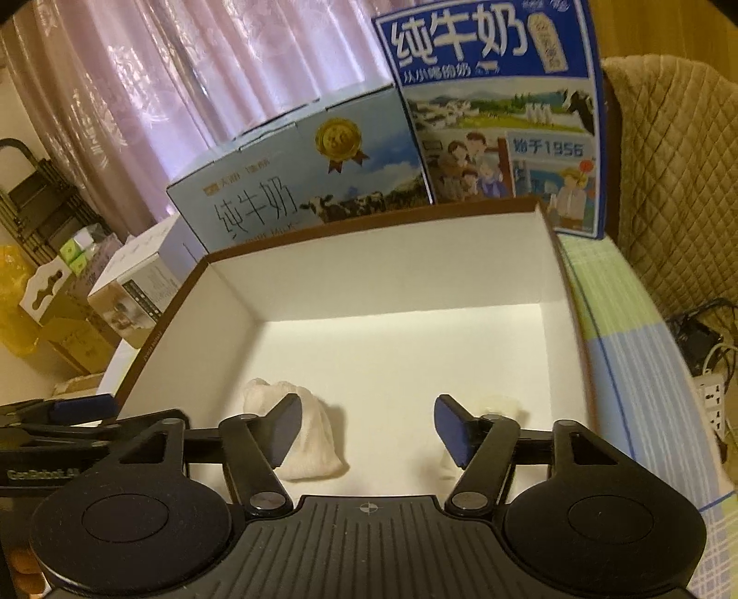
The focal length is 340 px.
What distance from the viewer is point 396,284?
324mm

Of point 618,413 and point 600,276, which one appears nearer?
point 618,413

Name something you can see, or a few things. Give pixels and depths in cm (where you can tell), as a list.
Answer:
- quilted chair (669, 175)
- cream plastic clip (501, 406): 24.9 cm

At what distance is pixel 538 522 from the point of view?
0.157 ft

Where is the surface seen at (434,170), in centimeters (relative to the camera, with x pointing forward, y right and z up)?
(39.3, 8.1, 18.4)

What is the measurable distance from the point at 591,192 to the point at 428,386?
26.3cm

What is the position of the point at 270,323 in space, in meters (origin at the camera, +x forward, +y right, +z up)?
(0.416, -0.122, -0.006)

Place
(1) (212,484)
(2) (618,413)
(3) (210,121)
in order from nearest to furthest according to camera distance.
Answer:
(2) (618,413), (1) (212,484), (3) (210,121)

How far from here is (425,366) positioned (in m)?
0.302

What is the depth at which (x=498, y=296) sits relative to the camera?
0.305 metres

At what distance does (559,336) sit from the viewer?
201 mm

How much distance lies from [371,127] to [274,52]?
104.4 cm

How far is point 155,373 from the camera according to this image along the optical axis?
0.280 m

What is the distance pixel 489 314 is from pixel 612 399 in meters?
0.142

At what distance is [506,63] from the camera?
0.239m

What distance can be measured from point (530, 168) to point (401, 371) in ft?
0.830

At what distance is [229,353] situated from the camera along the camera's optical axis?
14.96 inches

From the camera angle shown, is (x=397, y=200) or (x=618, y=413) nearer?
(x=618, y=413)
